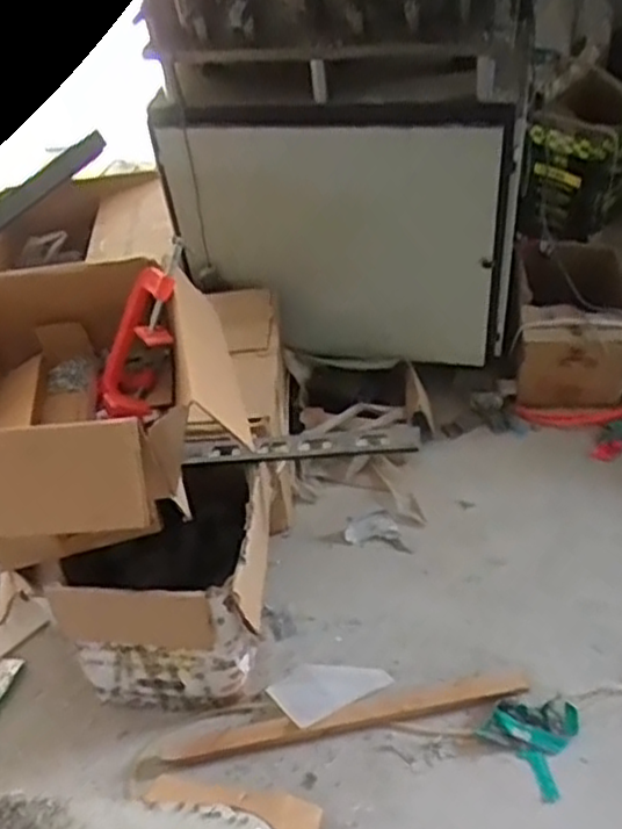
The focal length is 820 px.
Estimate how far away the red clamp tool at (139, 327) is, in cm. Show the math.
Edge pixels: (174, 238), (128, 418)
Real span across the view ≈ 29.1 cm
Span in pixels = √((174 − 128)² + (418 − 238)²) = 186 px
Distance from the camera = focal length × real span / span in pixels = 820 × 29.1 / 186 = 128.3 cm
